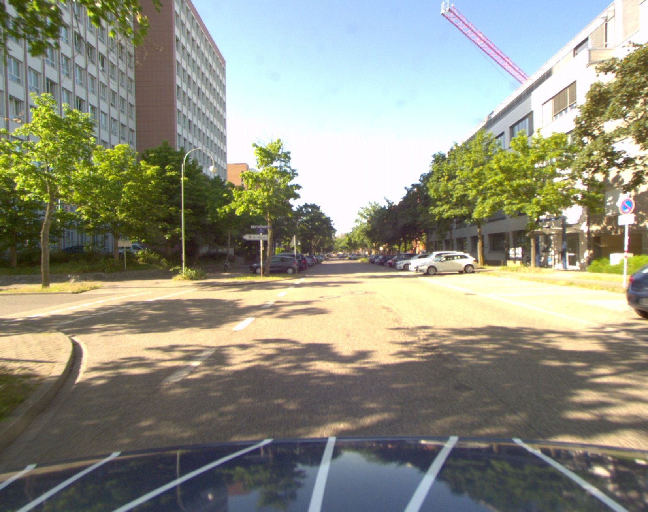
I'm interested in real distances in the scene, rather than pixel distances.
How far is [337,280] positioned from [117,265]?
47.2ft

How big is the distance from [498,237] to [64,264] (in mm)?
39877

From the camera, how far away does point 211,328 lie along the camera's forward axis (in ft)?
27.7

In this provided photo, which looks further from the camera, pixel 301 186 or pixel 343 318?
pixel 301 186

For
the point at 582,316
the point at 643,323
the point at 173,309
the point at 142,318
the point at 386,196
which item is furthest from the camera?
the point at 386,196

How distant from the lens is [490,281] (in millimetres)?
19227

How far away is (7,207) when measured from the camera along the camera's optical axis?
947 inches

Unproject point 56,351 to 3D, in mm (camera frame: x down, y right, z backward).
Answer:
(1675, -4690, -6443)

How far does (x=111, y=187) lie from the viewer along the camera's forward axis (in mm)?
18954

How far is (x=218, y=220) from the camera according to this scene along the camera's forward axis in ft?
92.1

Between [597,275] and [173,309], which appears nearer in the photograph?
[173,309]

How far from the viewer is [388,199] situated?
60.0 m

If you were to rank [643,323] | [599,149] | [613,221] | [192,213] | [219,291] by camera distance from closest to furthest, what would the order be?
[643,323], [599,149], [219,291], [613,221], [192,213]

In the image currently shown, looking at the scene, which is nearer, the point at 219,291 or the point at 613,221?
the point at 219,291

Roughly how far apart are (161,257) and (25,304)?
15.0 m

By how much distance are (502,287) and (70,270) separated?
25407 mm

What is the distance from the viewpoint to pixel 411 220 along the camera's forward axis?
45223mm

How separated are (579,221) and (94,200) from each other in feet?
104

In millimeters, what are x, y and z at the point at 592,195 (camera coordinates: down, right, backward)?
(-3466, 15469, -20243)

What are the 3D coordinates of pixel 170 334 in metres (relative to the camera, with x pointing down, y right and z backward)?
(1.72, -3.34, -7.94)

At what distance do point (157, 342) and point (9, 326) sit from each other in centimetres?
553

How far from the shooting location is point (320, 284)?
19.5 metres

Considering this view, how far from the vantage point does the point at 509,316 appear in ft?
30.8
